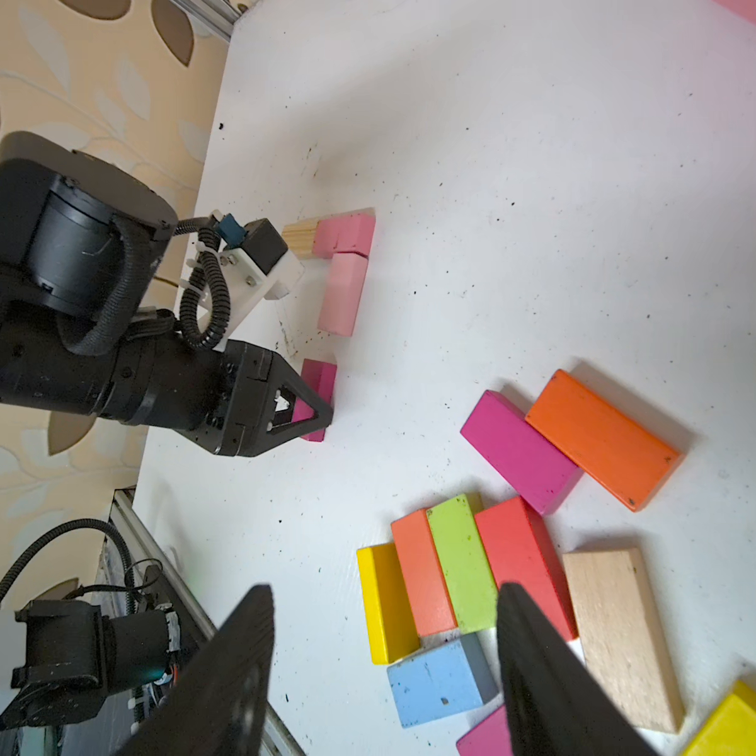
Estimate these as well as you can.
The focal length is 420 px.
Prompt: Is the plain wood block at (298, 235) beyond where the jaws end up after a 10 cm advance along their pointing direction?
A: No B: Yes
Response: B

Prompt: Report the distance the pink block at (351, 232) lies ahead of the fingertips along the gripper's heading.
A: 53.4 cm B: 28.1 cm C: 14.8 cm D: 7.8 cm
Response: B

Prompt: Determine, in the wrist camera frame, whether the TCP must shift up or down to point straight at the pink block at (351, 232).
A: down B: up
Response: B

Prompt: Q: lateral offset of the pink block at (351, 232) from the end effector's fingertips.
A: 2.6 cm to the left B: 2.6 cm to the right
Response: A

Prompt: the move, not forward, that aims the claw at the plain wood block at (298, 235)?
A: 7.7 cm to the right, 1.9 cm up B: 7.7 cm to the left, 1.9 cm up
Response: B

